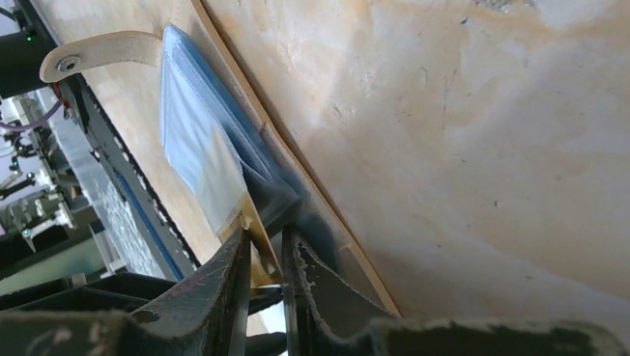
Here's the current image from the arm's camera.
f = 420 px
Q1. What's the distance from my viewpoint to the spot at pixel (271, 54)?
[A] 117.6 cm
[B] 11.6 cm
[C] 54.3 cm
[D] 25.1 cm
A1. [B]

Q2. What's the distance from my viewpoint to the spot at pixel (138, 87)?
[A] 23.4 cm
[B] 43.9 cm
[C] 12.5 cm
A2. [A]

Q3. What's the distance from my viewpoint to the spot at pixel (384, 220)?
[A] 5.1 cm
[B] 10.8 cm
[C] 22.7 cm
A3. [B]

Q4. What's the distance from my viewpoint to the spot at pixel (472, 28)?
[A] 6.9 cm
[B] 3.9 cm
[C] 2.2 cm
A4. [A]

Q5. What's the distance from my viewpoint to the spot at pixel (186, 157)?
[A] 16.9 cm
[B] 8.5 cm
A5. [A]

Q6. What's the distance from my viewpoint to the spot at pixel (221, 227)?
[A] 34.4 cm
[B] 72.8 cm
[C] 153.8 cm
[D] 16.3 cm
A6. [D]

